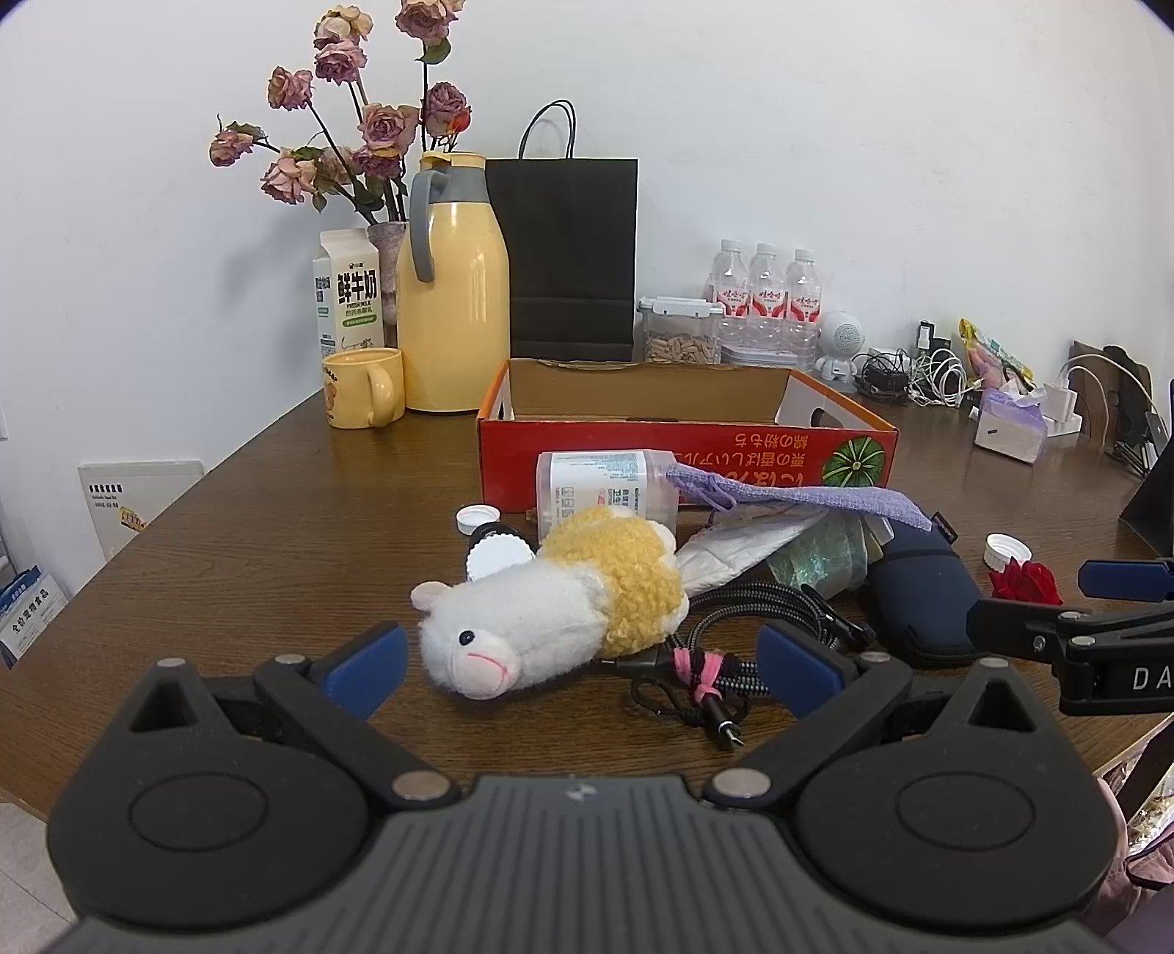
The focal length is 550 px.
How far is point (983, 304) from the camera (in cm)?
85.0
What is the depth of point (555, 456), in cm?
33.2
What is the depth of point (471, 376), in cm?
62.6
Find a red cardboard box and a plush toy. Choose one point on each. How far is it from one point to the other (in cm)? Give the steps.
Red cardboard box: at (621, 402), depth ≈ 60.4 cm
Plush toy: at (601, 591), depth ≈ 22.1 cm
Gap across the image ≈ 14.3 cm
Depth gap = 60.4 − 22.1 = 38.3 cm
Distance = √(gap across the image² + depth gap²) = √(14.3² + 38.3²) = 40.9 cm
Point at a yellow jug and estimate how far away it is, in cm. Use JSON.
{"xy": [454, 266], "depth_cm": 57.2}
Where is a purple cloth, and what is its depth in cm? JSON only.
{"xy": [706, 488], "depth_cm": 27.5}
